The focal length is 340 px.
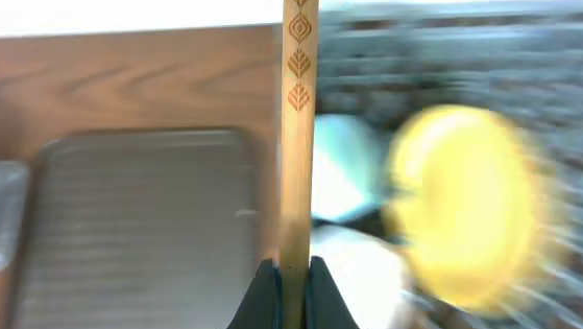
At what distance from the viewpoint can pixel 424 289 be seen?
394mm

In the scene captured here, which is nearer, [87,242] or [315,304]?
[315,304]

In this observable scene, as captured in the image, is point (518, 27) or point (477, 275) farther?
point (518, 27)

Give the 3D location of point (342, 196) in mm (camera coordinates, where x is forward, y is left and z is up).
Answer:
(330, -49, -31)

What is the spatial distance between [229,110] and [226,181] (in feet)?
0.336

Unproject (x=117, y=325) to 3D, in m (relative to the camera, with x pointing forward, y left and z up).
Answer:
(0.389, 0.204, -0.188)

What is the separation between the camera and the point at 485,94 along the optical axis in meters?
0.457

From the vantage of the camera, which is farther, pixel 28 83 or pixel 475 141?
pixel 28 83

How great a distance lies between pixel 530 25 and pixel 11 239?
0.722m

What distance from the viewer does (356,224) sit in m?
0.392

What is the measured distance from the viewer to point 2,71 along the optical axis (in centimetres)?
48.5

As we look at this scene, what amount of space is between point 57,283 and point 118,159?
165 mm

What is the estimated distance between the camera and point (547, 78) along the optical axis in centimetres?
46.2

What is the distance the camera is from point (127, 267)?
1.336 feet

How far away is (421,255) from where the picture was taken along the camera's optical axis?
0.366m

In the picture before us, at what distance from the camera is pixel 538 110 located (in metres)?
0.454

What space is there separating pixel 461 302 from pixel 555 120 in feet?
1.017

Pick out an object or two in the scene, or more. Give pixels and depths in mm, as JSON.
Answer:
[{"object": "yellow plate", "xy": [460, 207], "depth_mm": 329}, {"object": "light blue bowl", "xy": [346, 170], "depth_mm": 329}]
